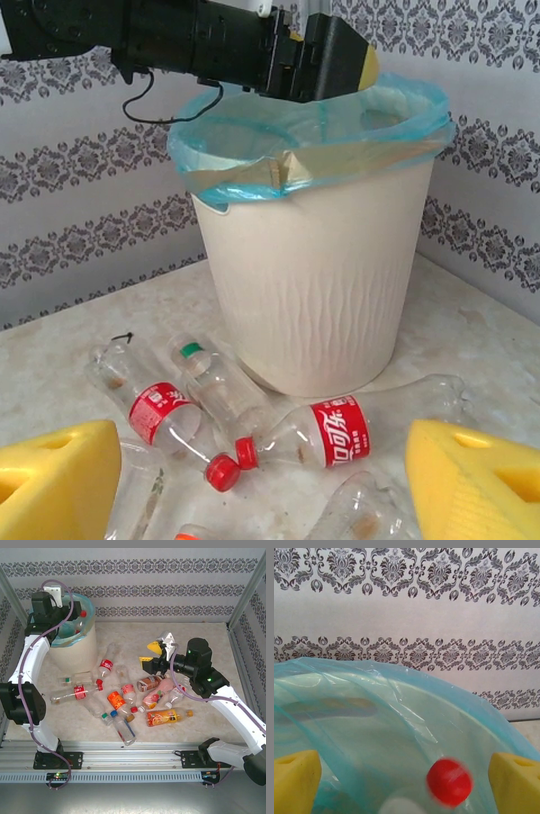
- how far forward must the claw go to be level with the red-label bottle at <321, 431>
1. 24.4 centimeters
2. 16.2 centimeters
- 1
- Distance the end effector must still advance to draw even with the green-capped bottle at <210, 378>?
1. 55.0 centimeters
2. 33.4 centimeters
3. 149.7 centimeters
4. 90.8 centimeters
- 2
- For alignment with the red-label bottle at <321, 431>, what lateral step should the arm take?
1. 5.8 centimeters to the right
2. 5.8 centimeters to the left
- 1
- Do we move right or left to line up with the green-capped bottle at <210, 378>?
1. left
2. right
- 1
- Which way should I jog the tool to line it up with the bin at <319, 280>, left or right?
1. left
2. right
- 2
